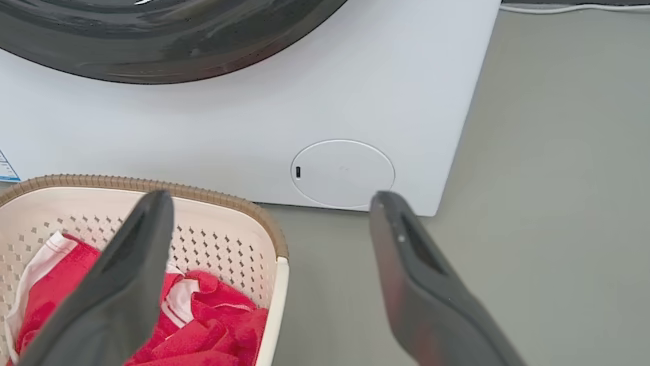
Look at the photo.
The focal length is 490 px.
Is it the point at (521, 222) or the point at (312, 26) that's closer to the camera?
the point at (312, 26)
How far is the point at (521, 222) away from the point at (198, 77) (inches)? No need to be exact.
approx. 13 inches
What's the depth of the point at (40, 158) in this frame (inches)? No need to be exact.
approx. 20 inches
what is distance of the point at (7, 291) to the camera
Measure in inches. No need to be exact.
approx. 16 inches
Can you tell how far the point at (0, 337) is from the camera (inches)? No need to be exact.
approx. 16 inches
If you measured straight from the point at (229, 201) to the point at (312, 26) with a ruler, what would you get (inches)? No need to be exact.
approx. 6 inches
